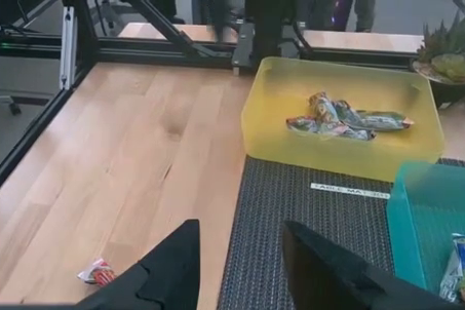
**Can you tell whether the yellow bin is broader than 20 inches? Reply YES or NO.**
NO

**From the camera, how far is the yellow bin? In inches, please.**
21.5 inches

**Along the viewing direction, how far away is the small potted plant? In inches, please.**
19.9 inches

